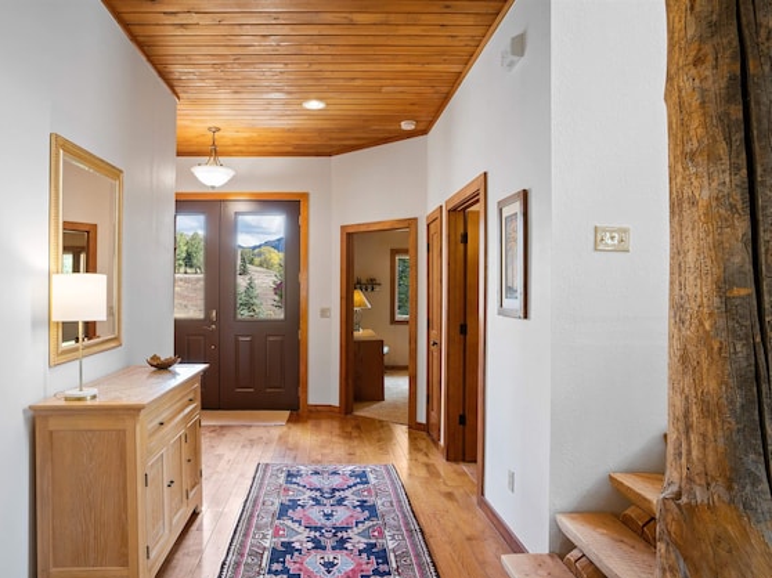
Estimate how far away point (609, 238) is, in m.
2.375
